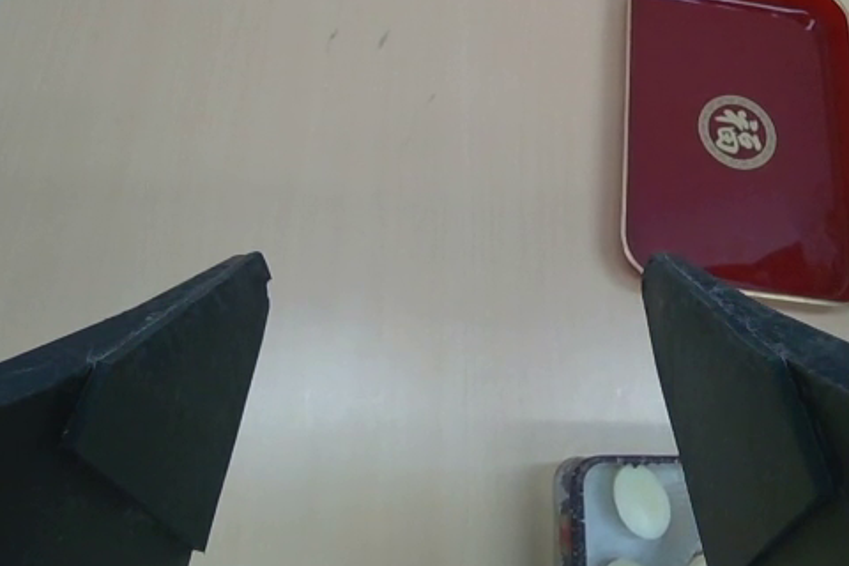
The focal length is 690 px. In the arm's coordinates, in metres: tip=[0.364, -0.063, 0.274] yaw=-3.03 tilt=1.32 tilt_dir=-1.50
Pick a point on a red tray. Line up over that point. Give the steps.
Red tray: pixel (747, 165)
Where the gripper would land: (418, 411)
Gap right in the image ≈ 0.216 m
Gap up in the image ≈ 0.158 m
Image right, in the arm's axes = (cos(yaw), sin(yaw)) = (cos(-3.03), sin(-3.03)) = (-0.994, -0.111)
Image up, in the arm's axes = (-sin(yaw), cos(yaw)) = (0.111, -0.994)
Move = gap right × image right + gap up × image up = 0.216 × (-0.994, -0.111) + 0.158 × (0.111, -0.994) = (-0.197, -0.181) m
New position = tip + move = (0.364, -0.063) + (-0.197, -0.181) = (0.167, -0.244) m
Length of the move = √((-0.197)² + (-0.181)²) = 0.268 m
Lined up already (within 0.02 m)? 0.268 ≥ 0.02, so no
